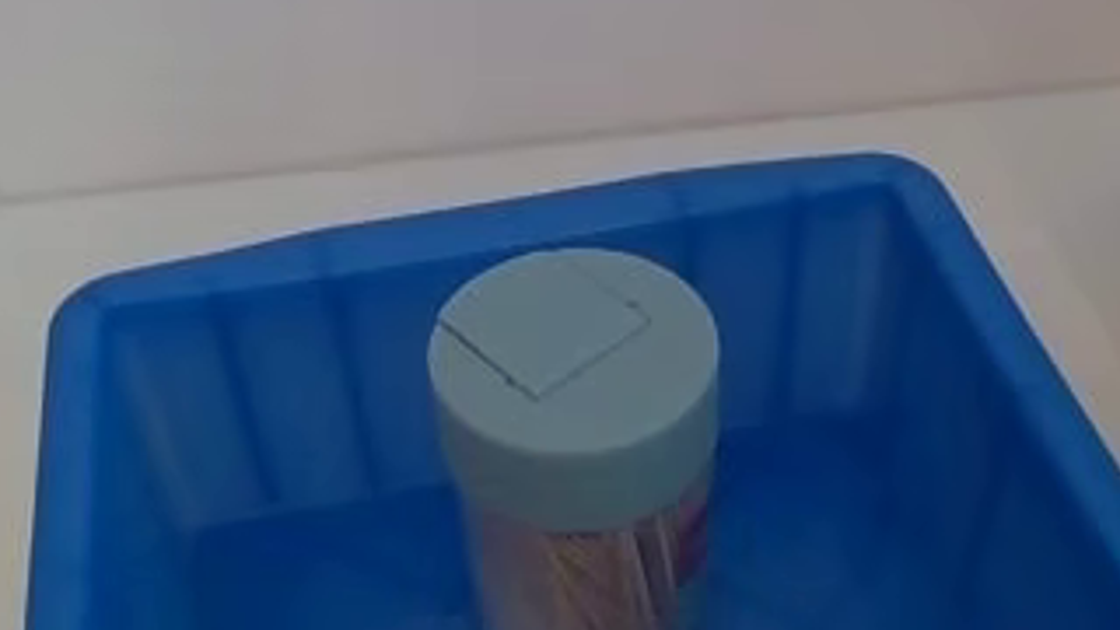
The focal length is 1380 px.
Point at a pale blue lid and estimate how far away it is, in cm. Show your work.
Pixel: (575, 358)
Endpoints: (435, 390), (715, 390)
Apparent size = 715 − 435 = 280 px
Real size ≈ 4.3 cm
Distance = focal length × real size / apparent size = 1380 × 4.3 / 280 = 21.2 cm
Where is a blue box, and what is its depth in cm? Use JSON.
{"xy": [250, 582], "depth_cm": 28.4}
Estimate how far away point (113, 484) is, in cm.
23.4
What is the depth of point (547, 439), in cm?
20.6
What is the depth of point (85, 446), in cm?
22.3
